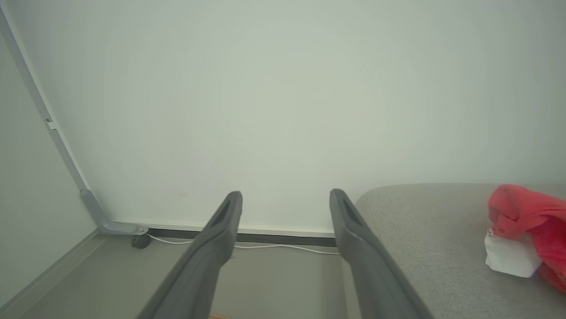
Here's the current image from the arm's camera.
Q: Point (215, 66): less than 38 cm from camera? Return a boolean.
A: false
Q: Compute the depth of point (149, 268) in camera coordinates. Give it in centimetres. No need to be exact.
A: 78 cm
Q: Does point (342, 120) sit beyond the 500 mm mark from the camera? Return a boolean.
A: true
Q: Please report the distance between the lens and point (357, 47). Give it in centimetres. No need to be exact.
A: 51 cm
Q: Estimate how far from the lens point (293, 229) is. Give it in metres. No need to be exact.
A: 0.82 m
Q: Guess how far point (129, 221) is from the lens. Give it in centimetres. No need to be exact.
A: 92 cm
